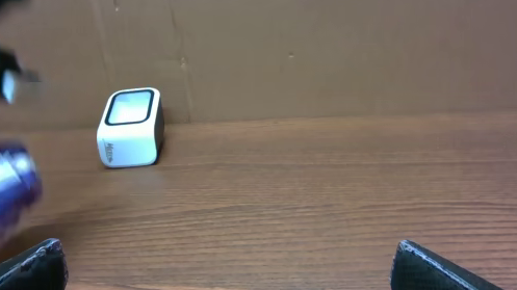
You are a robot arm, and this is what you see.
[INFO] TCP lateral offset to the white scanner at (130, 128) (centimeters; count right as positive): -15
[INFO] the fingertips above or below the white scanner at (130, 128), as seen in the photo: below
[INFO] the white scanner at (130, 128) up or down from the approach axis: down
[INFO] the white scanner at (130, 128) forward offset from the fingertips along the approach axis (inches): 16
